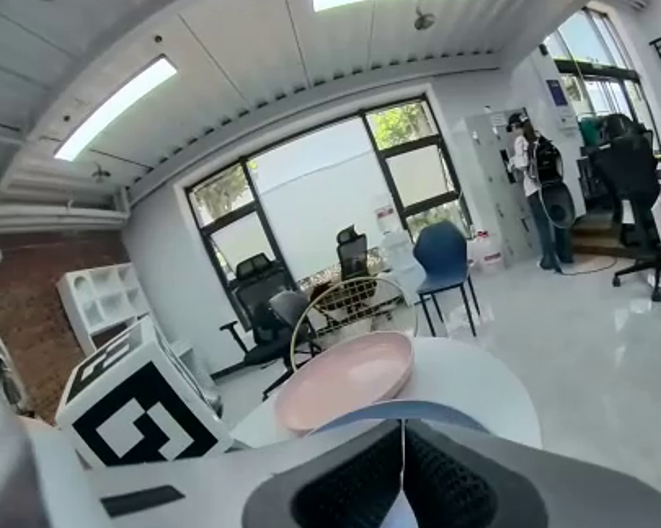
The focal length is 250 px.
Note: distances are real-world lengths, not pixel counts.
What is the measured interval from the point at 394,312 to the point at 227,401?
78.22 inches

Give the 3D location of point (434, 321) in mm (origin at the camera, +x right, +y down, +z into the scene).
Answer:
(851, 475, 1868)

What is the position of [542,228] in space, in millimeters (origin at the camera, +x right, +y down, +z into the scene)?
(1904, -398, 1734)

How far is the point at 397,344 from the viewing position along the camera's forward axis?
0.399 meters

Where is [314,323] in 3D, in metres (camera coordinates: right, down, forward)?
(-0.142, 0.475, 1.993)

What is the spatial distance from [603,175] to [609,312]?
2.899ft

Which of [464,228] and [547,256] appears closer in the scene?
[547,256]

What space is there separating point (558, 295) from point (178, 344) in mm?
3913

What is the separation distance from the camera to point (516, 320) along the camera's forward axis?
1.302m

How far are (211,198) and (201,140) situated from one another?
2.417ft

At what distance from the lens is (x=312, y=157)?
3.140m

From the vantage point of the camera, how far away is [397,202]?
120.10 inches

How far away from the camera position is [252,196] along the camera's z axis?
3251 millimetres

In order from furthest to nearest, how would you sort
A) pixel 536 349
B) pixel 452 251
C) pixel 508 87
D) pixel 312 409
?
pixel 508 87, pixel 452 251, pixel 536 349, pixel 312 409

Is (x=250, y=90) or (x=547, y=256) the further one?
(x=250, y=90)

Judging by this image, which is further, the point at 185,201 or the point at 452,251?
the point at 185,201

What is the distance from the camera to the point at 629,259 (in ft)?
3.504

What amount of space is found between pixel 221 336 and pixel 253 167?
2187 millimetres

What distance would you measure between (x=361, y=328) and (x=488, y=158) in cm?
225.9

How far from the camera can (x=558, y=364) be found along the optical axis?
780 millimetres

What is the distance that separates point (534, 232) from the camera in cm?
214.4

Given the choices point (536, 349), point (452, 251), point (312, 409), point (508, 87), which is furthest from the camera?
point (508, 87)

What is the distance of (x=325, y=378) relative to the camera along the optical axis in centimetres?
44.6
